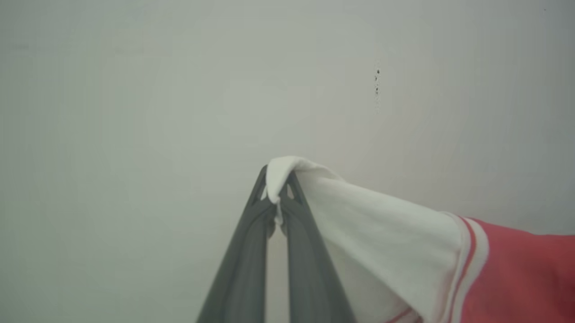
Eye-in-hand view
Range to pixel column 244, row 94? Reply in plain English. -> It's roughly 0.384 m from the lens.
